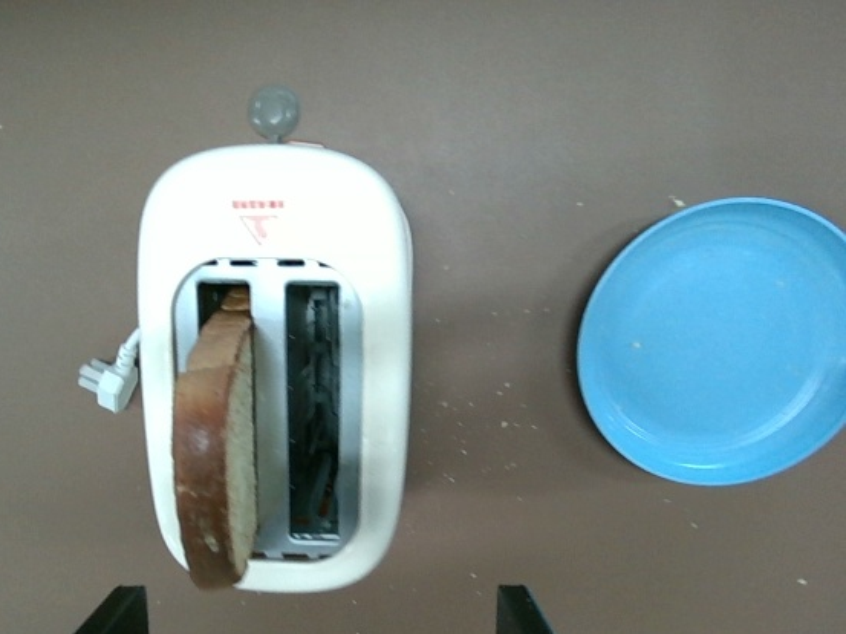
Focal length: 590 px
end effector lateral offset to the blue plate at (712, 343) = 0.258 metres to the right
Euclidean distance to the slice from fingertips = 0.089 metres
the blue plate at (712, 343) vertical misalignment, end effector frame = 0.062 metres up
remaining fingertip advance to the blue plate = 0.260 metres
